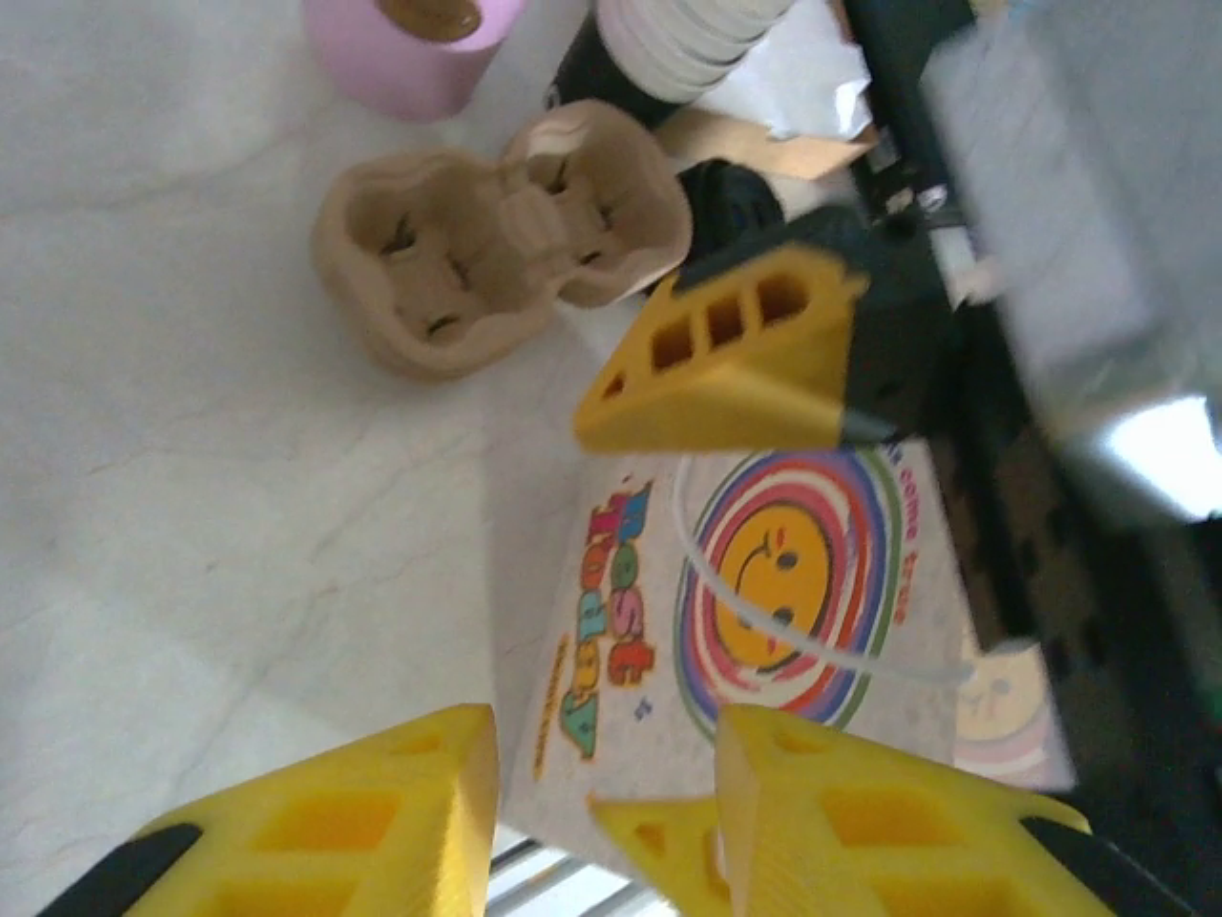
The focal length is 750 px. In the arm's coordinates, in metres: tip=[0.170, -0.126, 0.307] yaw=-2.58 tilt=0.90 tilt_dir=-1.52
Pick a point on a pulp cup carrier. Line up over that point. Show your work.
Pulp cup carrier: at (499, 230)
Where the gripper would land: (252, 706)
Gap right in the image ≈ 0.077 m
Gap up in the image ≈ 0.227 m
Image right, in the arm's axes = (cos(yaw), sin(yaw)) = (cos(-2.58), sin(-2.58)) = (-0.846, -0.533)
Image up, in the arm's axes = (-sin(yaw), cos(yaw)) = (0.533, -0.846)
Move = gap right × image right + gap up × image up = 0.077 × (-0.846, -0.533) + 0.227 × (0.533, -0.846) = (0.056, -0.233) m
New position = tip + move = (0.170, -0.126) + (0.056, -0.233) = (0.226, -0.359) m
Length of the move = √(0.056² + (-0.233)²) = 0.240 m
Already lined up (within 0.02 m)? 0.240 ≥ 0.02, so no
